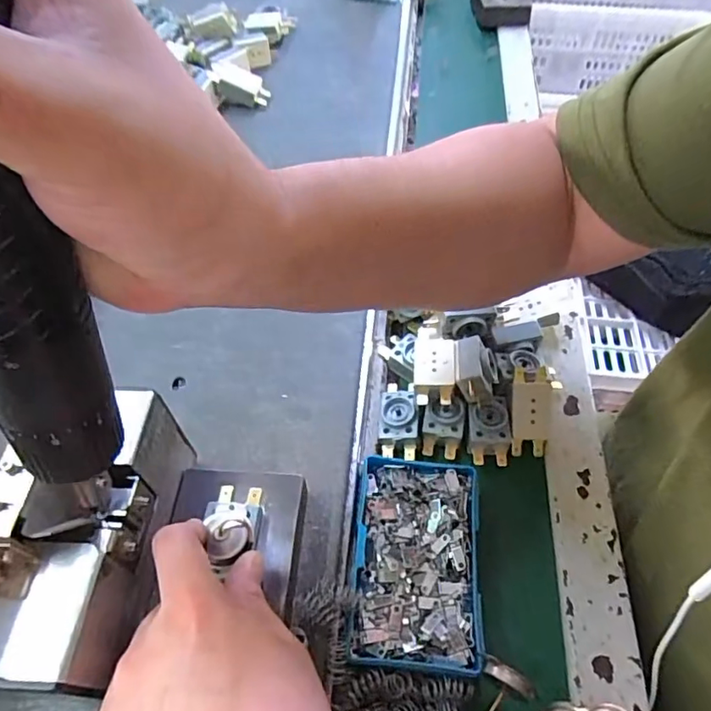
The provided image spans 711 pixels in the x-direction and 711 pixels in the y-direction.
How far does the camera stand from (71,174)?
105 mm

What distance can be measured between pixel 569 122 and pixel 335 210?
16.6 cm

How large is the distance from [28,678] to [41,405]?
106mm

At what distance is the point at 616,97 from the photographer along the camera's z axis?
257mm

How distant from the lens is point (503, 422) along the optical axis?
13.72 inches

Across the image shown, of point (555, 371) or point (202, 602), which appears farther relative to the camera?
point (555, 371)

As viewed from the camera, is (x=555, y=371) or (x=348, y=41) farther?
(x=348, y=41)

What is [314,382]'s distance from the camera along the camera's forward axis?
0.35 m

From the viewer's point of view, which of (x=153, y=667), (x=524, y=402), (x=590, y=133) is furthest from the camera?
(x=524, y=402)

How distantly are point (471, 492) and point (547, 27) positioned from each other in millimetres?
1147

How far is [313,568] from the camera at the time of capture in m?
0.28

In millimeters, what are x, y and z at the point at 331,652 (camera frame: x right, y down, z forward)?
(-12, 149, 260)

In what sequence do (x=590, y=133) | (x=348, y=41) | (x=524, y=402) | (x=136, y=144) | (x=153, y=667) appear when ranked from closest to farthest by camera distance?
(x=136, y=144) < (x=153, y=667) < (x=590, y=133) < (x=524, y=402) < (x=348, y=41)

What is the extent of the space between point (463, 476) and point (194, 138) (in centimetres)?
25.6

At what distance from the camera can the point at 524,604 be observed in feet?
0.97

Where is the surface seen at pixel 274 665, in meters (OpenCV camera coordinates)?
(-0.027, 0.105, 0.175)

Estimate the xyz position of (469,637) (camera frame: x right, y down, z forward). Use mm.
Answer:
(60, 148, 271)

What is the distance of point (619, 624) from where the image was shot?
29.0 centimetres

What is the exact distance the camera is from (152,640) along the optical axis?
0.18m

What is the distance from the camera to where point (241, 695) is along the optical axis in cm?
16.4

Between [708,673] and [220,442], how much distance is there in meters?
0.30

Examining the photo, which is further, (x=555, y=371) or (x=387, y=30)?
(x=387, y=30)

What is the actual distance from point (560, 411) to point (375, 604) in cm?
18.7
